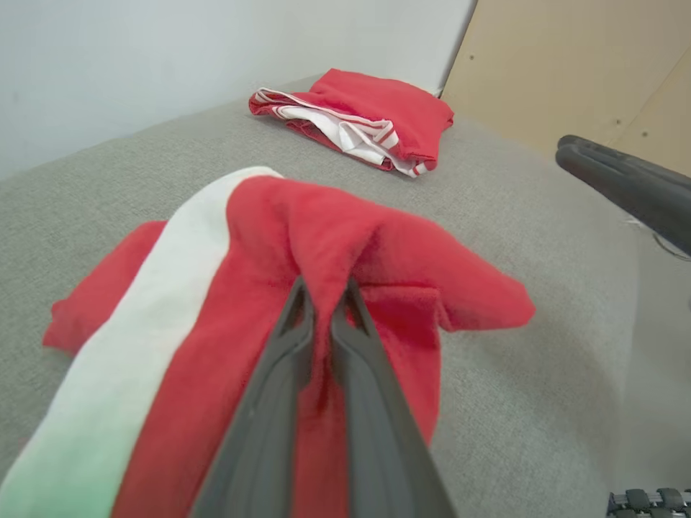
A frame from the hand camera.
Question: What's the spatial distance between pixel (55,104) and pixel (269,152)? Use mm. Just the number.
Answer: 262

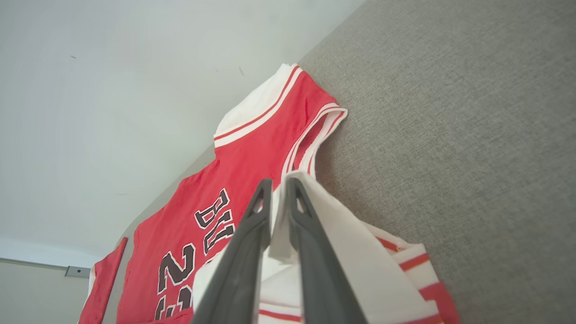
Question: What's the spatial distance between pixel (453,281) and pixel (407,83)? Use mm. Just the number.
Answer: 123

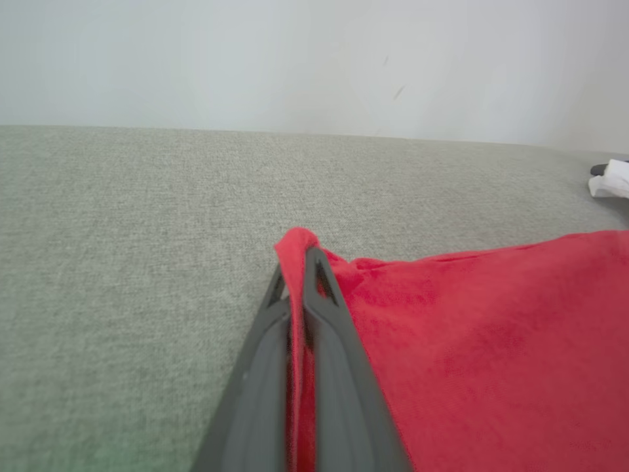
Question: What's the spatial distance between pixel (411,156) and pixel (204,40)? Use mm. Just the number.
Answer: 242

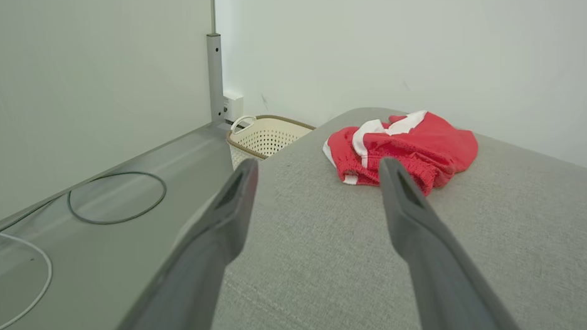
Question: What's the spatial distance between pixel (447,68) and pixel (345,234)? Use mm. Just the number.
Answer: 535

